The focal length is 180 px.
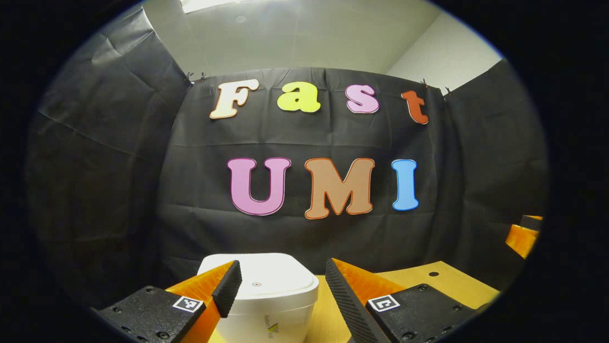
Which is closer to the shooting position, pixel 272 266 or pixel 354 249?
pixel 272 266

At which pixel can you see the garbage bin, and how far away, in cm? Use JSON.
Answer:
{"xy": [267, 304], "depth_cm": 19.3}

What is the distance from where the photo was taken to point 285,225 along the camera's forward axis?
72.9 centimetres

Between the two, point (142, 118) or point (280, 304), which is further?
point (142, 118)

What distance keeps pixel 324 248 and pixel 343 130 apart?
638mm

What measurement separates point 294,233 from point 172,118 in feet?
3.145

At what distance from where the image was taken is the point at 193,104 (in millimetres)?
824

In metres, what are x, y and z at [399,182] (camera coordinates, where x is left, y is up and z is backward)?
(-0.457, -0.053, -0.753)

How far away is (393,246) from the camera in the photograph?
0.701 metres

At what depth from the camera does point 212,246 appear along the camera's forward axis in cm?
69.5

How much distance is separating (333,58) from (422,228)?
2.097 metres

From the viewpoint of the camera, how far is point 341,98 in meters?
0.851

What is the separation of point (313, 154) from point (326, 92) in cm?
41.5

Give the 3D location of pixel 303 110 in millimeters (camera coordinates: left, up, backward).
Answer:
(0, 348, -831)

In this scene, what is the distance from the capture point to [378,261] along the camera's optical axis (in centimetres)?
71.2

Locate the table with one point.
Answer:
(432, 278)

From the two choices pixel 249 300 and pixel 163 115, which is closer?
pixel 249 300

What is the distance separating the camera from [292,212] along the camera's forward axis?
0.743m

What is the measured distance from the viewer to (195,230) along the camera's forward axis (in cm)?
69.1
